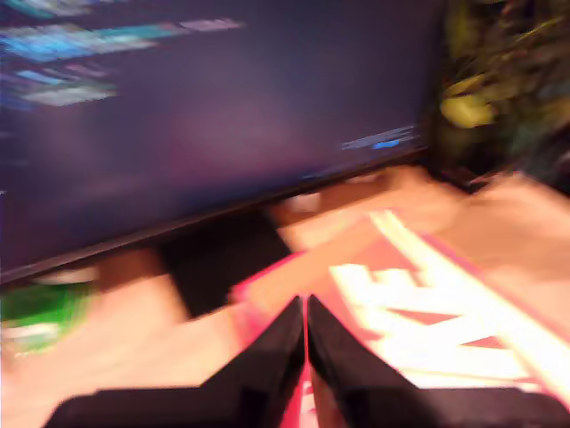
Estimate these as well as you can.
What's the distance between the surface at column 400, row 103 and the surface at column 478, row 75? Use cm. Roughly 15.0 centimetres in a straight line.
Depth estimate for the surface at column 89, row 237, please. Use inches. Roughly 14.9 inches from the viewpoint.
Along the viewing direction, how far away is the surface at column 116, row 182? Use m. It's roughly 0.357 metres from the lens.
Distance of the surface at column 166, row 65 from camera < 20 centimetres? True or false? False.
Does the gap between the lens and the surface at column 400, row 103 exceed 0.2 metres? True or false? True.
